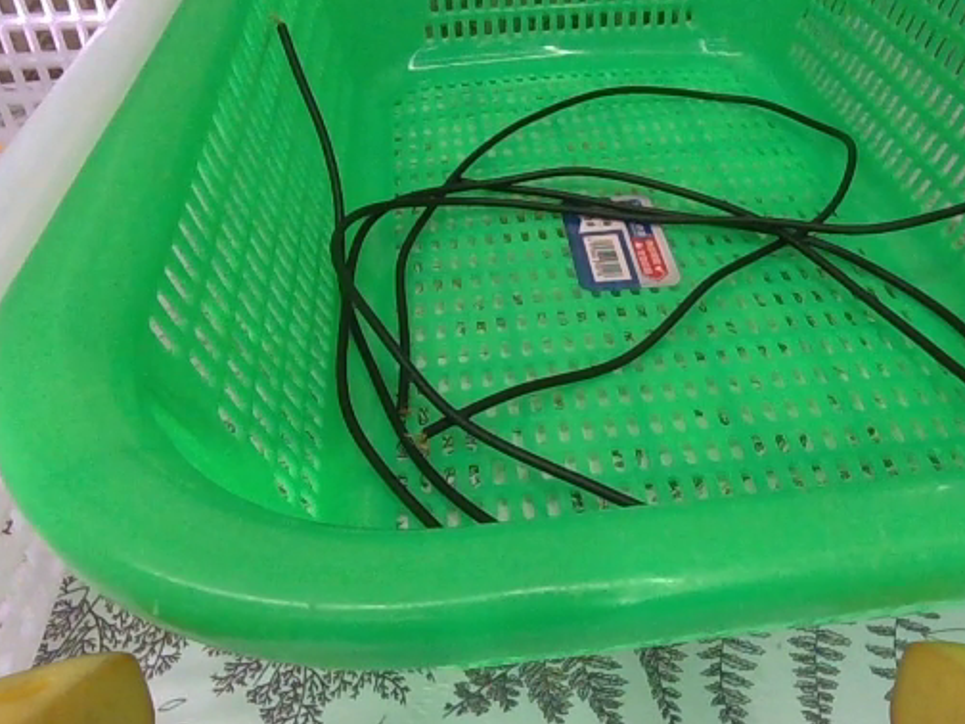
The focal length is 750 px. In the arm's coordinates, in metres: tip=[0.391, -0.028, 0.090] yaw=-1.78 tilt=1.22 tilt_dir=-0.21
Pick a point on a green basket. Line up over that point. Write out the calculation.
Green basket: at (177, 384)
Where the gripper would land: (522, 686)
Offset right in the picture ≈ -0.058 m
Offset up in the picture ≈ 0.053 m
Picture right, in the arm's axes = (cos(yaw), sin(yaw)) = (cos(-1.78), sin(-1.78)) = (-0.208, -0.978)
Picture up, in the arm's axes = (-sin(yaw), cos(yaw)) = (0.978, -0.208)
Move = offset right · picture right + offset up · picture up = -0.058 · (-0.208, -0.978) + 0.053 · (0.978, -0.208) = (0.064, 0.046) m
Target = tip + move = (0.391, -0.028) + (0.064, 0.046) = (0.455, 0.018) m
Distance to move = √(0.064² + 0.046²) = 0.079 m
Lined up to begin with (within 0.02 m)? 0.079 ≥ 0.02, so no
